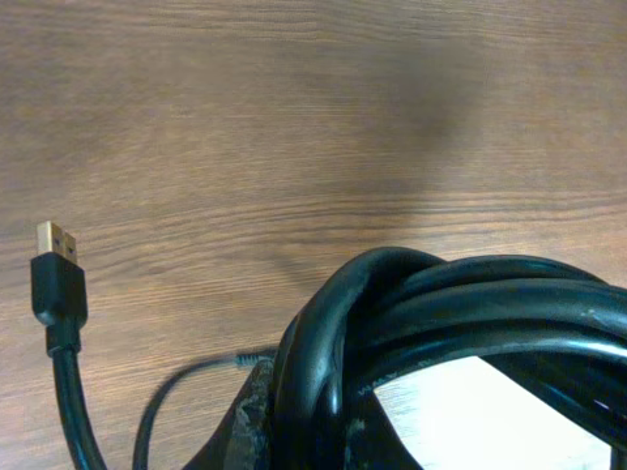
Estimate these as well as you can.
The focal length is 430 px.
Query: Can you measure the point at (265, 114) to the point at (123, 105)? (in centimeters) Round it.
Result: 10 centimeters
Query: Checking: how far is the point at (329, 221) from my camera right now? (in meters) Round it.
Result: 0.33 meters
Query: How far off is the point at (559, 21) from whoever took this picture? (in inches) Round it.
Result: 17 inches
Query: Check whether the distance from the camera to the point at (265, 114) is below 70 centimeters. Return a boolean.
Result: true
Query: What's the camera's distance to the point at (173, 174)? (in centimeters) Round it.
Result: 30 centimeters
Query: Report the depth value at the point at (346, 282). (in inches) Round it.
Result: 4 inches
